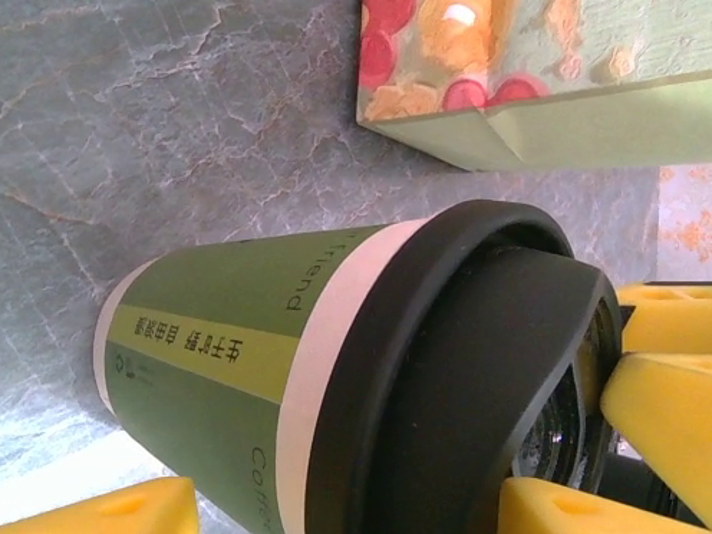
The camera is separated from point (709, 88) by 0.163 m.
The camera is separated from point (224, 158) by 0.193 m.
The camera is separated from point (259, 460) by 0.095 m.
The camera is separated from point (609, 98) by 0.180 m.
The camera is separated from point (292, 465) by 0.088 m.
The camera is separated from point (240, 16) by 0.195 m.
